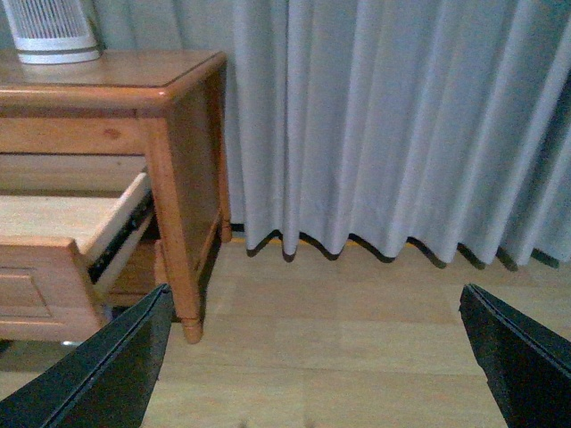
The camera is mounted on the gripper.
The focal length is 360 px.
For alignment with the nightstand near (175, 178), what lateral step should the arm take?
16.4cm left, more or less.

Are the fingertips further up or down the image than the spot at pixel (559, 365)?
In the image, the fingertips appear further up.

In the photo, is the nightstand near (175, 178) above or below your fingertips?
The nightstand near (175, 178) appears above the fingertips in the photo.

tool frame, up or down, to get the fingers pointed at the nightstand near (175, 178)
You'd move down.

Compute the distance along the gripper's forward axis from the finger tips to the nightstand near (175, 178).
38.2cm in the pointing direction.

